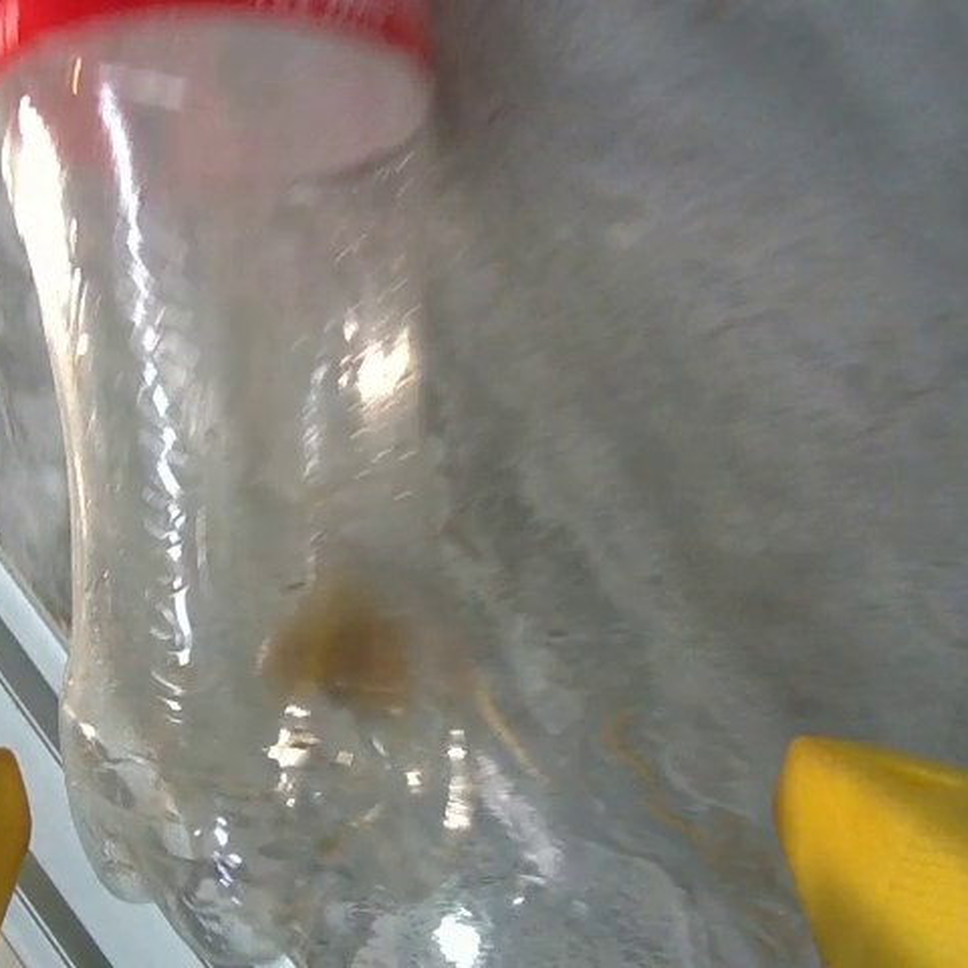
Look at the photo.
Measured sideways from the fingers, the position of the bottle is 24 millimeters to the left.
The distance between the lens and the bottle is 103 millimeters.
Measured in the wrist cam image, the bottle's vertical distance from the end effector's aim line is 66 millimeters up.
